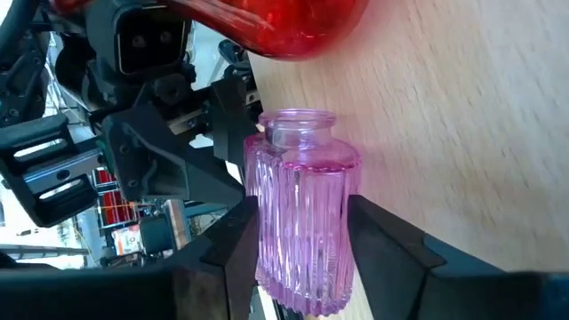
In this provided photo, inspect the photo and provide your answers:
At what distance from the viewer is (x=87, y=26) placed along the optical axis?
0.158m

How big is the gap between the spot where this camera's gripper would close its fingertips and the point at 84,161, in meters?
0.122

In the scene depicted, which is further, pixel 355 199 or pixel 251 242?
pixel 355 199

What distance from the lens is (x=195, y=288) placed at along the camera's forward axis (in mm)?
35

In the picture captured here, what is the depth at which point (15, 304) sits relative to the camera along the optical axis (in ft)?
0.118

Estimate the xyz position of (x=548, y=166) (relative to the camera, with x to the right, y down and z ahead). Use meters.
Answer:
(0.058, 0.002, 0.062)

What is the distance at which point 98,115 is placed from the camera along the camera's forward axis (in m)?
0.160

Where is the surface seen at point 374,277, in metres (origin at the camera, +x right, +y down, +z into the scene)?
(0.026, 0.034, 0.081)

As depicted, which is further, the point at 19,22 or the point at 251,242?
the point at 19,22

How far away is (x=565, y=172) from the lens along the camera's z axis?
5.9 centimetres

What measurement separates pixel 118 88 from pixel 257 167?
0.367 ft

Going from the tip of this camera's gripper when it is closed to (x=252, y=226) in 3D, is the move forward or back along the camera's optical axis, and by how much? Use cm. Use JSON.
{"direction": "back", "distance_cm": 3.3}

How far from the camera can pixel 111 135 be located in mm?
143

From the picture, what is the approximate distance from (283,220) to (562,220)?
0.073m

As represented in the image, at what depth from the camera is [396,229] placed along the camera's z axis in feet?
0.246

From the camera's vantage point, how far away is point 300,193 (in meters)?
0.098

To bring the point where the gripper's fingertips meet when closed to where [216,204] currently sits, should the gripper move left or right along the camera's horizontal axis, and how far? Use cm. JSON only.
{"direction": "left", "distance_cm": 4.4}

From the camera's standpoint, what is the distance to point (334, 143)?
11.5 centimetres

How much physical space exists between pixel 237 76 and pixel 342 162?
0.118 metres

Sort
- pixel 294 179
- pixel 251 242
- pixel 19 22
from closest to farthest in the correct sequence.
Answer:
pixel 251 242 < pixel 294 179 < pixel 19 22

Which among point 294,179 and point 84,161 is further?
point 84,161

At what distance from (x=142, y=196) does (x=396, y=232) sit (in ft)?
0.421

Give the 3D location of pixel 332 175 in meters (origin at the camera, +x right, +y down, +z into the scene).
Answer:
(0.017, 0.006, 0.097)

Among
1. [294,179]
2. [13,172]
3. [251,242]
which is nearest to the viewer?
[251,242]

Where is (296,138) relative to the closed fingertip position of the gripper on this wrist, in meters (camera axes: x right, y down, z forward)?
(-0.005, -0.026, 0.001)

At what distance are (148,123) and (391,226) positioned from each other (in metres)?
0.131

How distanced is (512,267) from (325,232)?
0.052m
